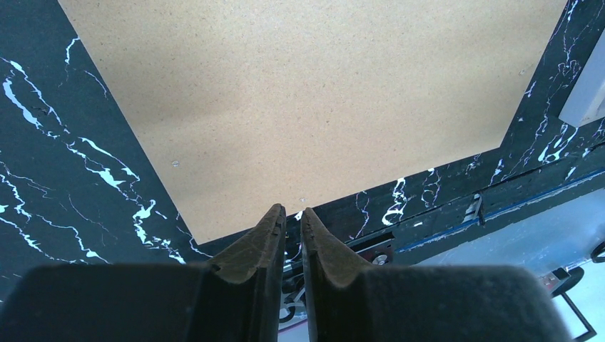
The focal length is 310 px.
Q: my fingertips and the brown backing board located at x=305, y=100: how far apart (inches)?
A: 3.3 in
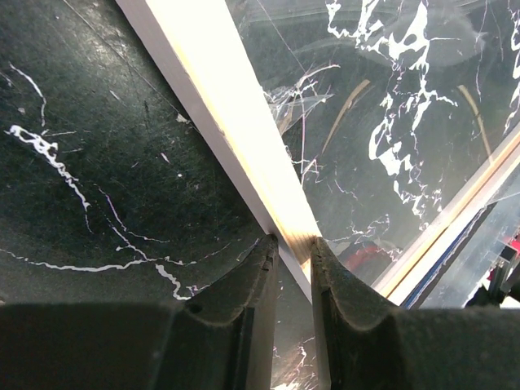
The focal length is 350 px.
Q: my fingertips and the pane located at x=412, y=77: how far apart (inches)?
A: 4.0 in
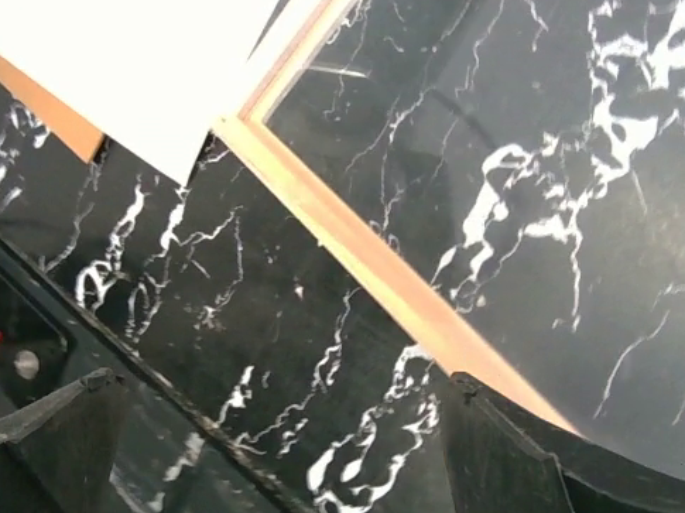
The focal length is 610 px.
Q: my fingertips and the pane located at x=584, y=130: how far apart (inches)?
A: 8.1 in
